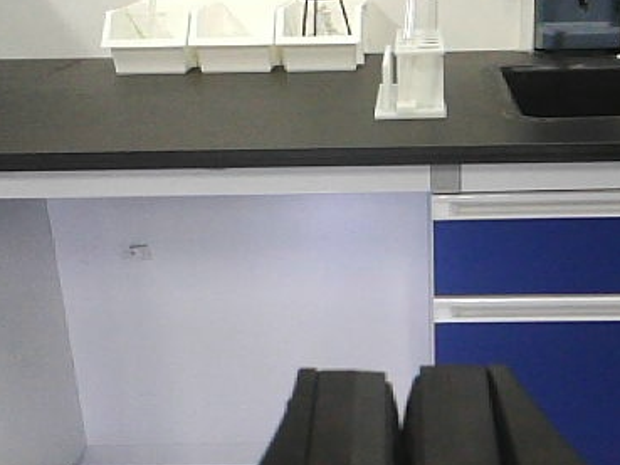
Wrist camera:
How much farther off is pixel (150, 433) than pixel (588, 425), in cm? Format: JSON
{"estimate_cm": 49.7}

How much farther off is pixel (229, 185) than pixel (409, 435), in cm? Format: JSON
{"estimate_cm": 95.7}

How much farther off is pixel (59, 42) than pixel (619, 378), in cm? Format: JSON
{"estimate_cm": 71.6}

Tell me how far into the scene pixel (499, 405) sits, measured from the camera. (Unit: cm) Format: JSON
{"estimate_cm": 10.1}

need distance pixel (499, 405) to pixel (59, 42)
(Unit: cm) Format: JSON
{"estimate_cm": 184.3}

